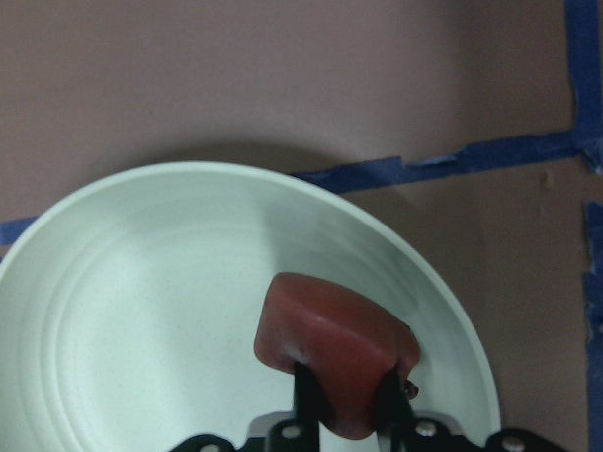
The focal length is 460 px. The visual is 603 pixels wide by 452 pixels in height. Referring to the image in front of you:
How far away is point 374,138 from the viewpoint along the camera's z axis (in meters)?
0.174

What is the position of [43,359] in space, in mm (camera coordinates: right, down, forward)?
(-113, 58, 201)

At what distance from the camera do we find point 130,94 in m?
0.186

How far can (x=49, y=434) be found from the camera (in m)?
0.206

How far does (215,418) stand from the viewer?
8.04 inches

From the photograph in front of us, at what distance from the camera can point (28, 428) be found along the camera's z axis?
202 millimetres

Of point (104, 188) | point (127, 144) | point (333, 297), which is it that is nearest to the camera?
point (333, 297)

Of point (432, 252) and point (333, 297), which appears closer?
point (333, 297)

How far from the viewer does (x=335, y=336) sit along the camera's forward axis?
14.0cm

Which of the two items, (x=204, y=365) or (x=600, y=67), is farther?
(x=204, y=365)

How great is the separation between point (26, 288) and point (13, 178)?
51 millimetres

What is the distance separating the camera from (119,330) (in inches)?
8.04

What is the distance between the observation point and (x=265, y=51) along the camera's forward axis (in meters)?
0.175

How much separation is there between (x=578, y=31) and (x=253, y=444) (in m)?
0.168

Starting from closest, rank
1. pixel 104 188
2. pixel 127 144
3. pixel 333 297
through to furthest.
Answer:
1. pixel 333 297
2. pixel 104 188
3. pixel 127 144

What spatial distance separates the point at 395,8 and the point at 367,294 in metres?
0.106

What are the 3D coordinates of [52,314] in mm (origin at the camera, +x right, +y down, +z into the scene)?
(-106, 38, 197)

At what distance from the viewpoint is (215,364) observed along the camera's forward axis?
0.199m

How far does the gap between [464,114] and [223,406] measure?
0.157 meters

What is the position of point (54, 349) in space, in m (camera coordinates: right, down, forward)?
(-0.108, 0.054, 0.202)

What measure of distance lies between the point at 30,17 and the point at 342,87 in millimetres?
130

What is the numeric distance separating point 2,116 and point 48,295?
0.079m

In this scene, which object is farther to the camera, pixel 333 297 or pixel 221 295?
pixel 221 295
